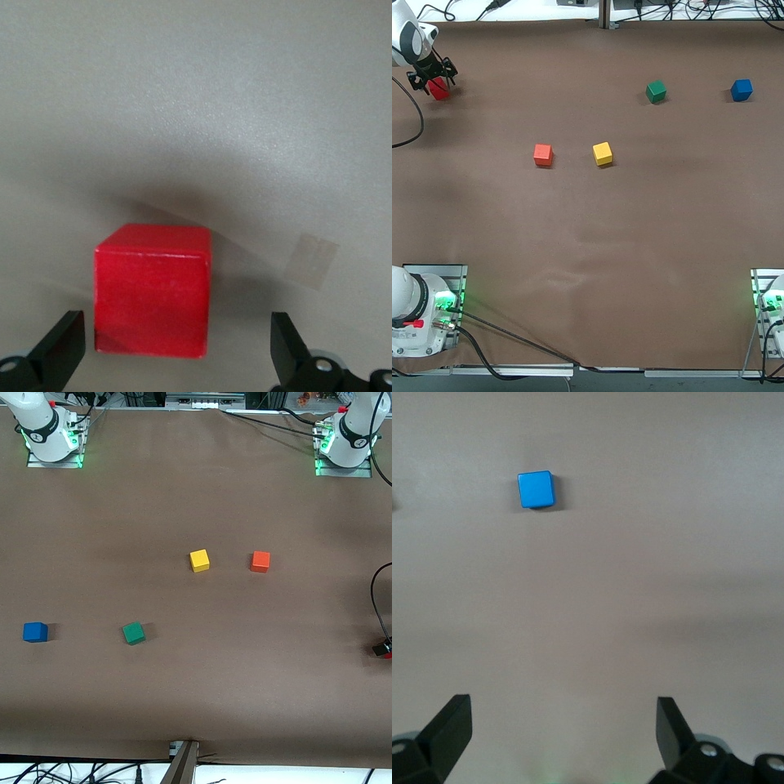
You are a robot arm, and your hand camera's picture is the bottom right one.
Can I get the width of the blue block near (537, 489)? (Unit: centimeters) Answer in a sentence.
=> The true width of the blue block near (537, 489) is 5.3 cm.
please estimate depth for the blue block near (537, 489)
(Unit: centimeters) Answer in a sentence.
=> The distance from the camera to the blue block near (537, 489) is 47.2 cm.
